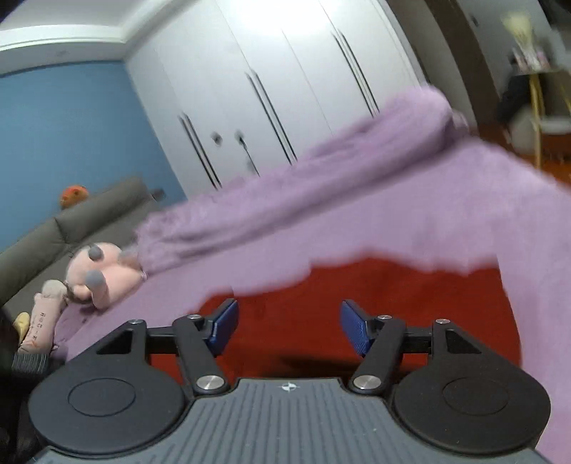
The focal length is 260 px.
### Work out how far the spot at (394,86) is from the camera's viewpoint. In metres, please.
1.690

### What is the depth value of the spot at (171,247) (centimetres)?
104.7

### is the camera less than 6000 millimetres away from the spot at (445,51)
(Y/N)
Y.

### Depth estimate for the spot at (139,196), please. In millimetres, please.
1840

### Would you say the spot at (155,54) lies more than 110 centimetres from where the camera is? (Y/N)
Y.

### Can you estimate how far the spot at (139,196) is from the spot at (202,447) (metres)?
2.176

